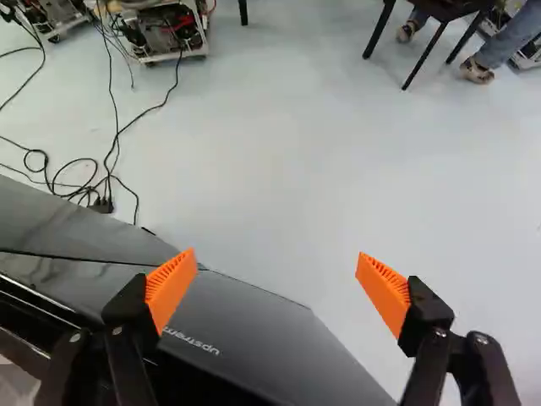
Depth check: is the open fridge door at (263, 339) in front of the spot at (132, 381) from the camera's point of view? Nope.
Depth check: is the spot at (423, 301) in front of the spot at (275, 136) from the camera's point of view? Yep.
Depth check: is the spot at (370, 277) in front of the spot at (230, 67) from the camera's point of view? Yep.
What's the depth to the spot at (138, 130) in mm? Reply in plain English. From where the picture was taken, the spot at (138, 130) is about 1167 mm away.
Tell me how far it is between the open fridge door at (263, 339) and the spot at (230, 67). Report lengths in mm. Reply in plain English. In the real scene, the open fridge door at (263, 339) and the spot at (230, 67) are separated by 1556 mm, point to point.
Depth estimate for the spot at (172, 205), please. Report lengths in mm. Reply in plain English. The range from the camera to the spot at (172, 205) is 1024 mm.
